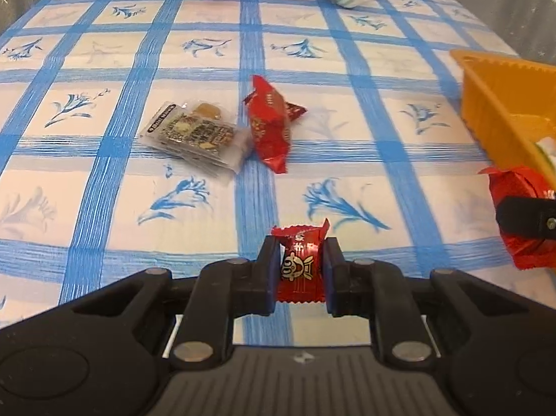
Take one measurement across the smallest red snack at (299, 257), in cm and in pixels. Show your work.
Actual span: about 3.2 cm
Endpoints: (299, 225), (299, 302)
Span in pixels = 302 - 225 = 77 px
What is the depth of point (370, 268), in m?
0.10
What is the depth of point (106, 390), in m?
0.04
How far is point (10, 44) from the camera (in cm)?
36.8
